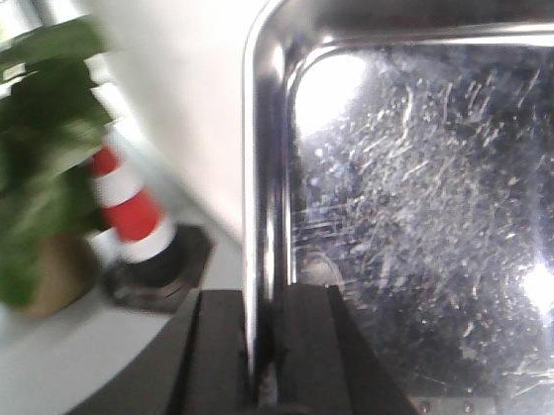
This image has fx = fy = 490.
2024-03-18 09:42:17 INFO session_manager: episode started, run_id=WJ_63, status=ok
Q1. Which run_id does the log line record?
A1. WJ_63

Q2. At what distance from the camera does the point at (533, 123) appear? Tell me briefly.
A2. Roughly 16 centimeters.

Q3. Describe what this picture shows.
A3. A shiny, scratched metal tray or pan is seen up close at the dark gripper's fingers, with a blurry red-and-white striped object and a green leafy plant in the background.

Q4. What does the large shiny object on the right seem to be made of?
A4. Shiny metal

Q5. Is the point at (395, 410) nearer to the point the photo was taken from than the point at (363, 106)?
A5. Yes

Q6. Compared with the point at (153, 384), is the point at (461, 129) closer to the camera?
A6. No

Q7. Given the point at (159, 339) and the shiny scratched silver tray at (425, 209), return the one farther from the camera. Answer in a sentence.
A7. The shiny scratched silver tray at (425, 209) is farther.

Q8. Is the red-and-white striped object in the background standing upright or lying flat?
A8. It is standing upright, with a slight tilt in the view.

